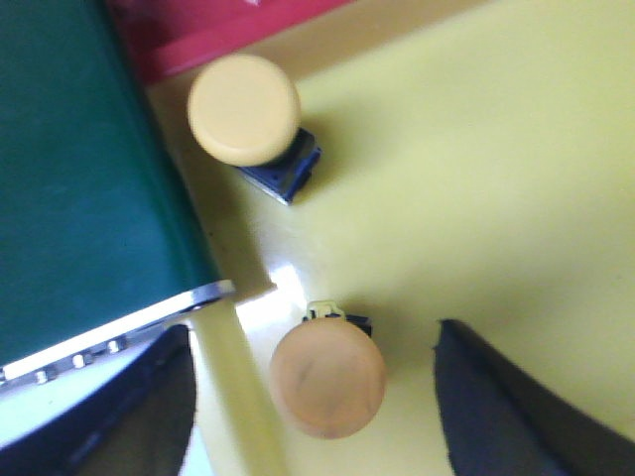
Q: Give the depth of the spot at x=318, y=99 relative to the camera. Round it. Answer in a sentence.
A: I'd estimate 25 cm.
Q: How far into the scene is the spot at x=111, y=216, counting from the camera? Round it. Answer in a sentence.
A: The camera is 17 cm from the spot at x=111, y=216.
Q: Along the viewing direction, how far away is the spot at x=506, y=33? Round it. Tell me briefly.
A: 25 cm.
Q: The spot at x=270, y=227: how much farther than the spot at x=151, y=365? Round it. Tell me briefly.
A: Looks like 15 cm.
